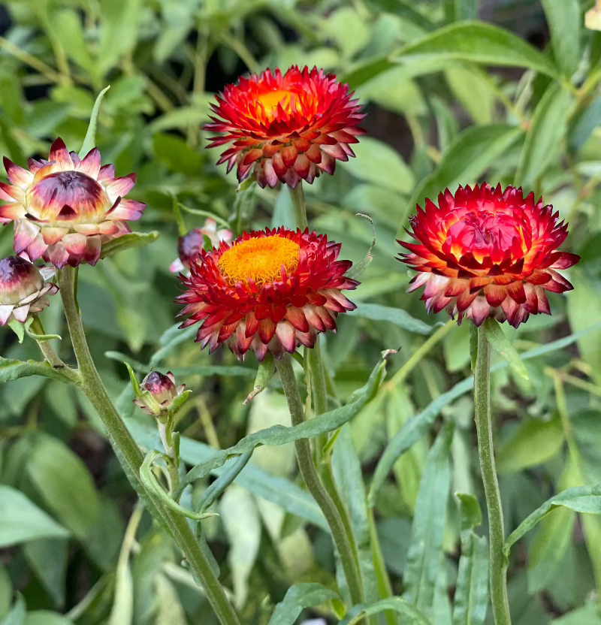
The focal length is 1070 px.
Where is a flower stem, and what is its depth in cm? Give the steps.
Position in the image: (316, 482)
Endpoints: (278, 360), (359, 602)
Size in pixels = sqrt((359 - 278)**2 + (602 - 360)**2) = 255 px
True size ~ 6.6 cm
Depth = focal length * true size / size in pixels = 1070 * 6.6 / 255 = 27.7 cm
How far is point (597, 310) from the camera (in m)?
0.427
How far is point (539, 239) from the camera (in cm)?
25.4
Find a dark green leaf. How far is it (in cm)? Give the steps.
Position in the image: (430, 523)
Endpoints: (418, 608), (445, 423)
Size in pixels = sqrt((445 - 418)**2 + (608 - 423)**2) = 187 px
True size ~ 5.9 cm
Depth = focal length * true size / size in pixels = 1070 * 5.9 / 187 = 33.8 cm
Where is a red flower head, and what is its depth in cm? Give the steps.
Position in the image: (488, 254)
Endpoints: (398, 242), (575, 263)
Size in pixels = sqrt((575 - 398)**2 + (263 - 242)**2) = 178 px
True size ~ 4.2 cm
Depth = focal length * true size / size in pixels = 1070 * 4.2 / 178 = 25.2 cm
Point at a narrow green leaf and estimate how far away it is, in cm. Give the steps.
Position in the image: (294, 431)
Endpoints: (181, 482), (382, 378)
Size in pixels = sqrt((382 - 181)**2 + (482 - 378)**2) = 226 px
True size ~ 5.4 cm
Depth = focal length * true size / size in pixels = 1070 * 5.4 / 226 = 25.6 cm
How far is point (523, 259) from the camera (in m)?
0.246
